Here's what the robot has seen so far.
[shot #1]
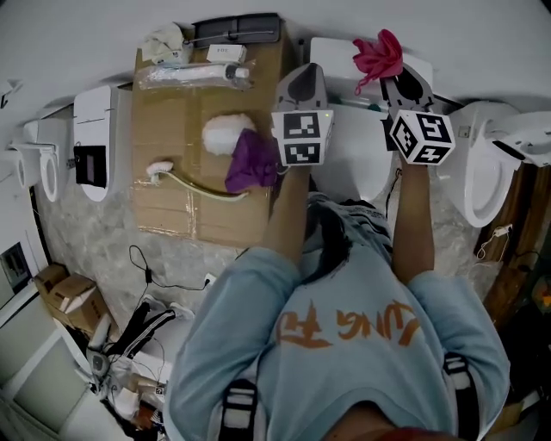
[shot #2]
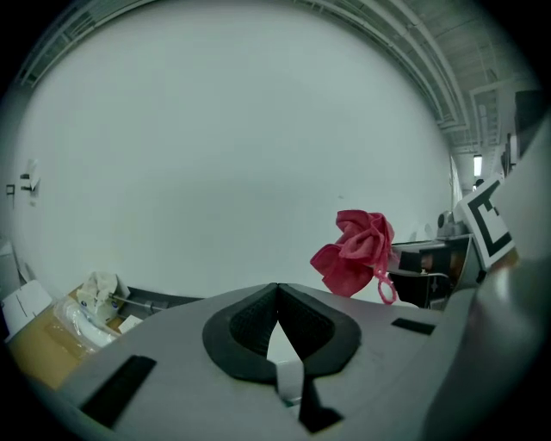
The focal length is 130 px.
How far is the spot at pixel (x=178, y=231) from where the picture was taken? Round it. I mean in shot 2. 0.30 m.
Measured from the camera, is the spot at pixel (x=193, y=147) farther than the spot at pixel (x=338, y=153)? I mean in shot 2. No.
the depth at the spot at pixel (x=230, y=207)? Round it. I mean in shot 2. 0.33 m.
